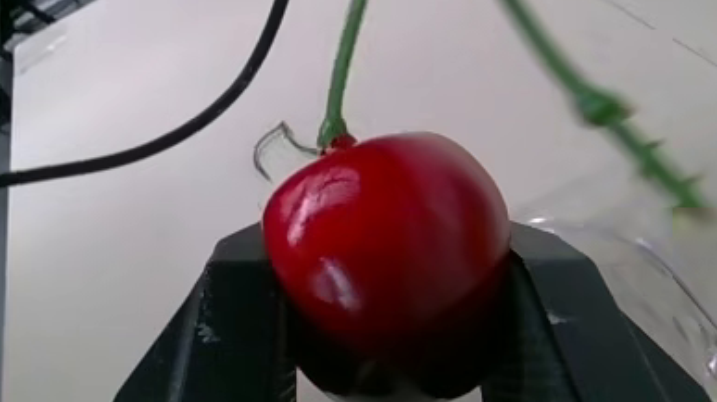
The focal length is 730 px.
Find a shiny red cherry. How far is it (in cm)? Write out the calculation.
Location: (386, 243)
Edges: (277, 280), (505, 270)
Apparent size = √((505 − 277)² + (280 − 270)²) = 228 px
Physical size ≈ 2.4 cm
Depth = focal length × physical size ÷ apparent size = 730 × 2.4 ÷ 228 = 7.7 cm
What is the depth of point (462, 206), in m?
0.074
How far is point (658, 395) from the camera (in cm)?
6.2
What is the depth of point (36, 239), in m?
0.455
